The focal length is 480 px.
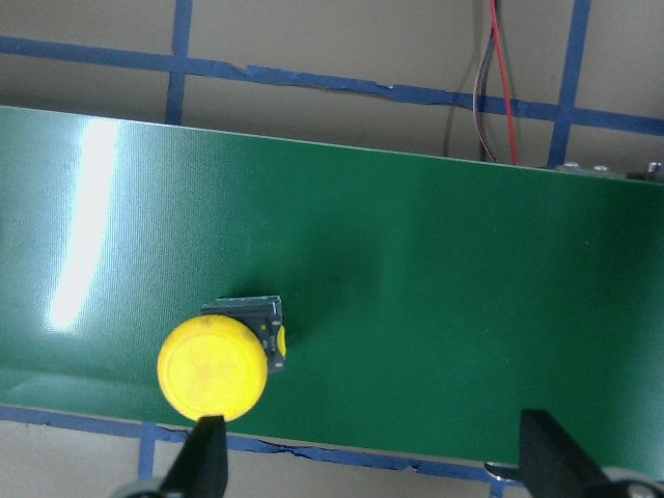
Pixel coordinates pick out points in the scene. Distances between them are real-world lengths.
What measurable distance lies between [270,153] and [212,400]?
115 millimetres

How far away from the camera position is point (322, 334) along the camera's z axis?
0.790ft

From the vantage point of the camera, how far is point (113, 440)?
323 mm

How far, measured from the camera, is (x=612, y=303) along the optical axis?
0.775 ft

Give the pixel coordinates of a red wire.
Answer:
(503, 76)

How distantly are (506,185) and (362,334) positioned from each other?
101mm

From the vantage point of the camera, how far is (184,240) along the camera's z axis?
0.778 ft

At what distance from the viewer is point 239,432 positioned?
9.52 inches

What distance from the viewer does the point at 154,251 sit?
23.8cm

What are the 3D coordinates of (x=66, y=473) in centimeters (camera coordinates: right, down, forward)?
(-18.6, 15.6, 32.7)

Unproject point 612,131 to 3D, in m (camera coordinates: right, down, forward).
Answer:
(0.167, -0.070, 0.292)

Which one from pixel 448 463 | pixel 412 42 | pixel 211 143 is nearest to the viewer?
pixel 211 143

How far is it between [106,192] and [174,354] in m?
0.10

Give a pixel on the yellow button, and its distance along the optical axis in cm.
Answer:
[213, 369], 18.7 cm

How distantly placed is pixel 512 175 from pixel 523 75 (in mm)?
96

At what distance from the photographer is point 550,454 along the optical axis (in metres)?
0.12

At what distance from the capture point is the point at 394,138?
0.29m

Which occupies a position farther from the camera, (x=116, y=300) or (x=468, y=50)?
(x=468, y=50)

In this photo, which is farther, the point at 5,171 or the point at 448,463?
the point at 448,463
